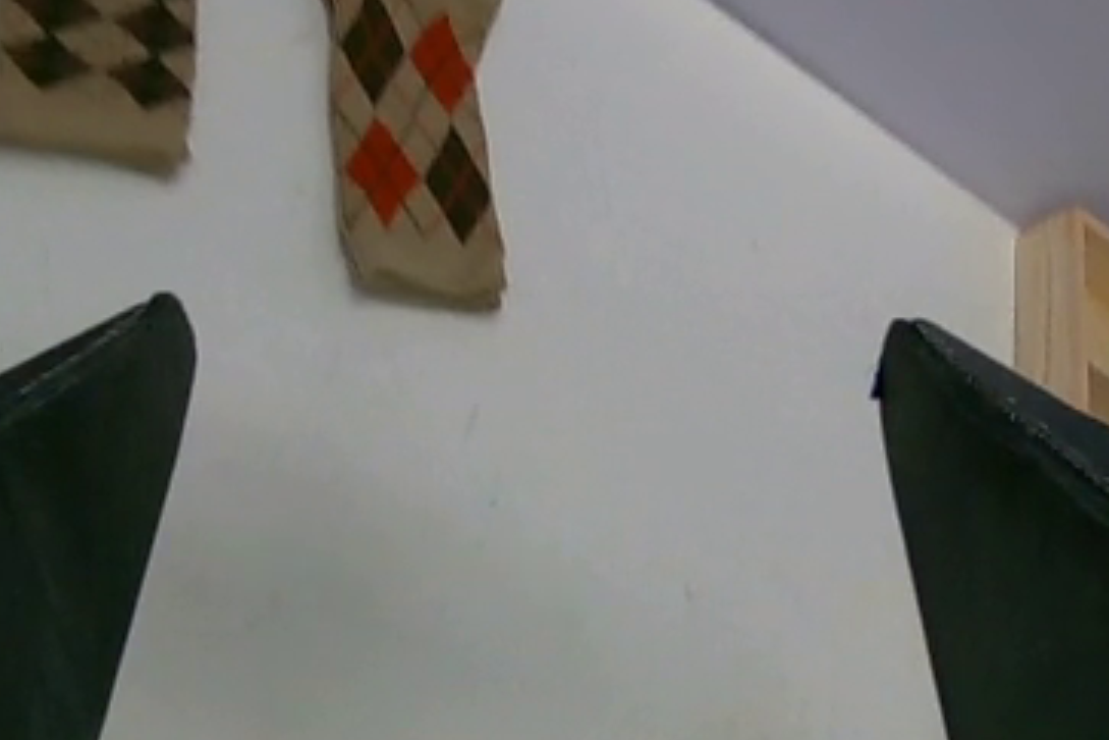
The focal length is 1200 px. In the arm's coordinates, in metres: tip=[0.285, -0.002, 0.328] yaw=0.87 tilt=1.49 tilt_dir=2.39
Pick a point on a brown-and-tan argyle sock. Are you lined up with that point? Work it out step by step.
Brown-and-tan argyle sock: at (87, 74)
Going straight down, the gripper lands at: (7, 723)
Error right in the picture: about -0.036 m, after correcting for the viewing angle (in raw pixels, the point is right of the landing spot)
Error up in the picture: about 0.227 m
Picture right, in the arm's axes = (cos(yaw), sin(yaw)) = (cos(0.87), sin(0.87)) = (0.645, 0.764)
Picture up, in the arm's axes = (-sin(yaw), cos(yaw)) = (-0.764, 0.645)
Move = error right * picture right + error up * picture up = -0.036 * (0.645, 0.764) + 0.227 * (-0.764, 0.645) = (-0.197, 0.119) m
Target = tip + move = (0.285, -0.002) + (-0.197, 0.119) = (0.088, 0.117) m
Distance to move = sqrt((-0.197)^2 + 0.119^2) = 0.230 m
Lined up (within 0.02 m)? 0.230 >= 0.02, so no
